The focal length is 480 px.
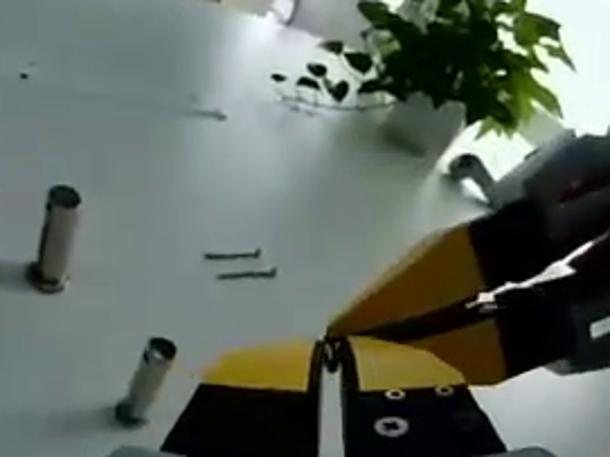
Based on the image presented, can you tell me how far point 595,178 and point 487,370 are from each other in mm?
65

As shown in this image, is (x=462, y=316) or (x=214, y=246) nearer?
(x=462, y=316)

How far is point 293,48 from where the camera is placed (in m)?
1.088

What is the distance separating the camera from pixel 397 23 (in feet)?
2.386

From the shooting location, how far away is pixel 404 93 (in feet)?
2.402

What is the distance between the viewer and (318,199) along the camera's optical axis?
523 mm

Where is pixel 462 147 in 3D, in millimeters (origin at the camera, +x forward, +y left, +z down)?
(947, -329, -161)

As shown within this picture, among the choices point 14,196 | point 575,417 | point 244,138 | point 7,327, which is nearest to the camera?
point 7,327

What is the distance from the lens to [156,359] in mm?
192

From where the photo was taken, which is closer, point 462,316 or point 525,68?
point 462,316

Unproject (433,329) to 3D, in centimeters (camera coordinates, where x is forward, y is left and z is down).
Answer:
(13.1, -3.6, 3.0)

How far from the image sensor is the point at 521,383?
0.413m

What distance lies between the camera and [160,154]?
0.434m

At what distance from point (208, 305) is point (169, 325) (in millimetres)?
38

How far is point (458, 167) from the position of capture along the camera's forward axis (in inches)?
33.38

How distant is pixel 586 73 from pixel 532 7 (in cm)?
51.4

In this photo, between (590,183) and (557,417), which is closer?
(590,183)

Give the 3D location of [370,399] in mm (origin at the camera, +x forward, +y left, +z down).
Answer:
(85, -12, 33)

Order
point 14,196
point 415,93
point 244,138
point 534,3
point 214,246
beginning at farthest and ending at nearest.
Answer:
point 534,3, point 415,93, point 244,138, point 214,246, point 14,196

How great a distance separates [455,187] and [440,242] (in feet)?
2.398

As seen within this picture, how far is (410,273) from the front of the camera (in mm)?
128

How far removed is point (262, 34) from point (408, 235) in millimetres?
698

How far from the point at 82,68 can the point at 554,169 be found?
0.503m
